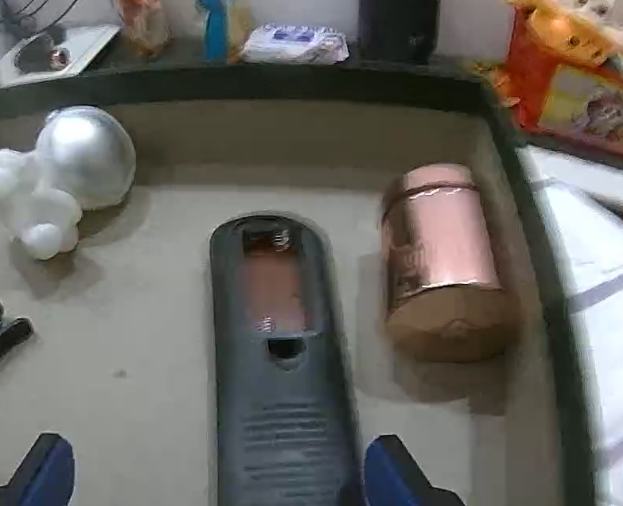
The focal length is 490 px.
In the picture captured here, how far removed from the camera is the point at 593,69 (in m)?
0.670

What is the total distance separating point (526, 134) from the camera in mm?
786

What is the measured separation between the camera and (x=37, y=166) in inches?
6.45

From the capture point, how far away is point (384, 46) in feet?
2.733

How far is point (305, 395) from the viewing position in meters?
0.144

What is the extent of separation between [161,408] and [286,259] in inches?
2.68

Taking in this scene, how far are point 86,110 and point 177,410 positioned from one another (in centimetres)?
13.3

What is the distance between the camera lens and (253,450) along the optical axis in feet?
0.438

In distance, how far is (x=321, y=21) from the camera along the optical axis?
94.5 centimetres

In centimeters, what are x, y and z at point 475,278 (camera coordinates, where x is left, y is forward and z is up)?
(-4.8, 13.7, -0.6)

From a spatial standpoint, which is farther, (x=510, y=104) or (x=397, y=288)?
(x=510, y=104)

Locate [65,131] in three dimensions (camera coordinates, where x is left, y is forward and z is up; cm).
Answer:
(9.7, 17.7, 5.2)

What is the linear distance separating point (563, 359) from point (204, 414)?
11.3 centimetres

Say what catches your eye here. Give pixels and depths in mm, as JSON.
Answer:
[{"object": "long dark remote-like case", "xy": [290, 449], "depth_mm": 134}, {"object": "red toy box", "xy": [592, 83], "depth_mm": 689}, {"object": "tray stand snack packs", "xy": [138, 3], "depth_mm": 832}, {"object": "rose-gold tin", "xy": [449, 266], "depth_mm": 142}, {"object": "wipes pack", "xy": [293, 43], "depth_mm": 892}, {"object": "dark-rimmed grey tray", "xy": [146, 409], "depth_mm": 153}]

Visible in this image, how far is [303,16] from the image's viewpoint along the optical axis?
0.939m

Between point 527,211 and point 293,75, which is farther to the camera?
point 293,75

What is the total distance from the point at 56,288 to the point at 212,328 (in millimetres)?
71

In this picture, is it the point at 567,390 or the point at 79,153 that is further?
the point at 79,153
